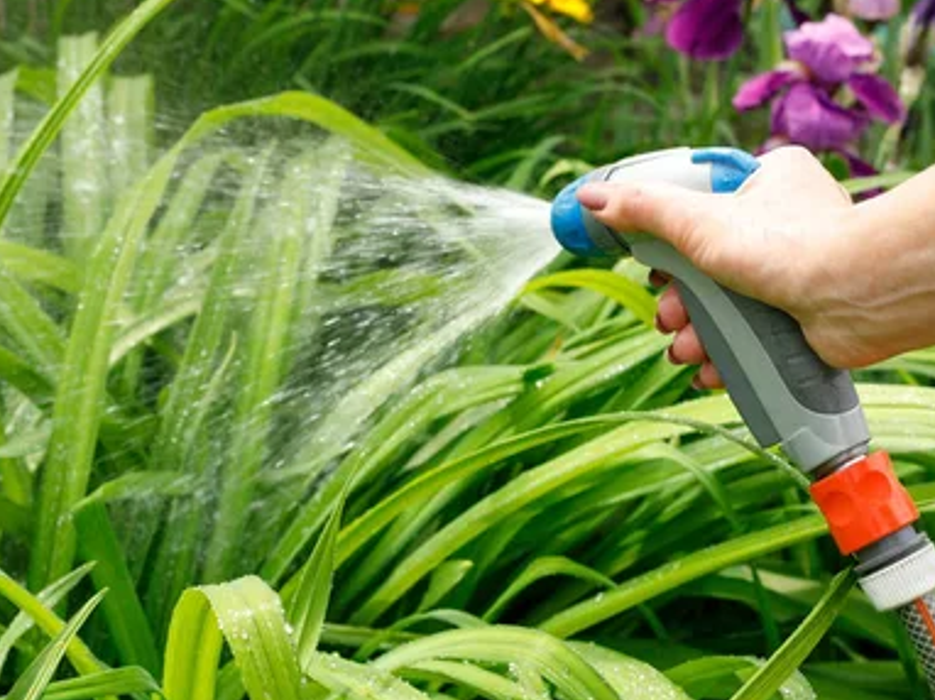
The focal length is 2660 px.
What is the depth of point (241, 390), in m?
1.333
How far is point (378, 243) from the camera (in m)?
1.521
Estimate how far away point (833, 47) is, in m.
1.622
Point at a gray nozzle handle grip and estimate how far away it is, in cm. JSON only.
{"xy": [767, 365], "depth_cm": 105.1}
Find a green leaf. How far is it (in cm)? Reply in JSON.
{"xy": [64, 111], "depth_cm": 121.8}
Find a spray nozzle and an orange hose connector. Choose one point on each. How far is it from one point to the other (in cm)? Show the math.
Spray nozzle: at (644, 170), depth: about 107.8 cm
Orange hose connector: at (865, 502), depth: about 103.7 cm
Gap across the image: about 15.5 cm
Depth gap = 107.8 - 103.7 = 4.1 cm
Straight-line distance = sqrt(gap across the image^2 + depth gap^2) = sqrt(15.5^2 + 4.1^2) = 16.0 cm
